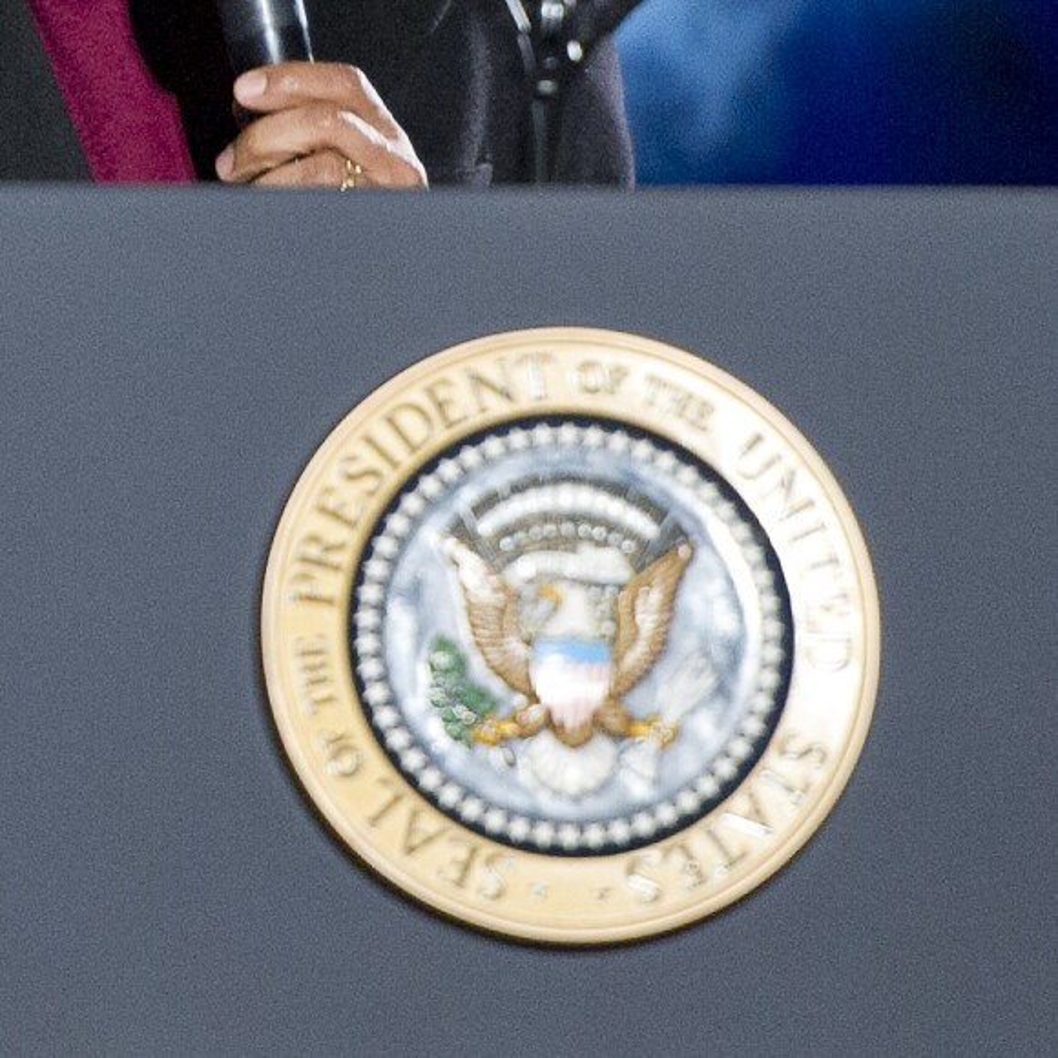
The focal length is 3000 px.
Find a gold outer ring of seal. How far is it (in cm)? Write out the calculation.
Location: (458, 849)
Endpoints: (343, 422), (792, 854)
Size in the image = sqrt((792 - 343)^2 + (854 - 422)^2) = 623 px
Physical size ≈ 36.0 cm
Depth = focal length * physical size / size in the image = 3000 * 36.0 / 623 = 173.4 cm
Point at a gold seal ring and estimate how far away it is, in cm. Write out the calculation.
Location: (573, 633)
Endpoints: (332, 436), (809, 836)
Size in the image = sqrt((809 - 332)^2 + (836 - 436)^2) = 623 px
Physical size ≈ 36.0 cm
Depth = focal length * physical size / size in the image = 3000 * 36.0 / 623 = 173.4 cm
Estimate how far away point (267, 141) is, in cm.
226.4
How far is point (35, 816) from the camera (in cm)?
173.3
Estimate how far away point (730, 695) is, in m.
1.74
